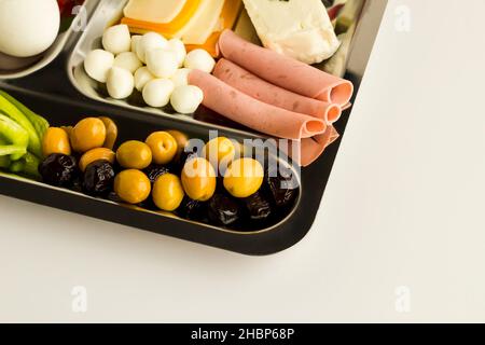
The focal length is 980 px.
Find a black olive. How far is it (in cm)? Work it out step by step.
Location: (281, 185)
Edges: (274, 167), (289, 205)
Apparent size = sqrt((289 - 274)^2 + (205 - 167)^2) = 41 px
True size ≈ 2.3 cm
Distance = focal length * true size / apparent size = 980 * 2.3 / 41 = 55.0 cm
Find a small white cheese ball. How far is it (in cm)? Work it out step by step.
Location: (98, 65)
Edges: (96, 80), (101, 50)
Apparent size = sqrt((101 - 96)^2 + (80 - 50)^2) = 30 px
True size ≈ 1.9 cm
Distance = focal length * true size / apparent size = 980 * 1.9 / 30 = 62.1 cm
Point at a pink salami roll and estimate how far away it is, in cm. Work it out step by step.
Location: (254, 110)
Edges: (189, 82), (322, 133)
Apparent size = sqrt((322 - 189)^2 + (133 - 82)^2) = 142 px
True size ≈ 8.7 cm
Distance = focal length * true size / apparent size = 980 * 8.7 / 142 = 60.0 cm
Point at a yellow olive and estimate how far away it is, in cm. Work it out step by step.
Location: (198, 179)
Edges: (195, 159), (203, 201)
Apparent size = sqrt((203 - 195)^2 + (201 - 159)^2) = 43 px
True size ≈ 2.4 cm
Distance = focal length * true size / apparent size = 980 * 2.4 / 43 = 54.7 cm
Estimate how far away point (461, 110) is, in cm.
62.8
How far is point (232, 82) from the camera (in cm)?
62.4
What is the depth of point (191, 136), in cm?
58.6
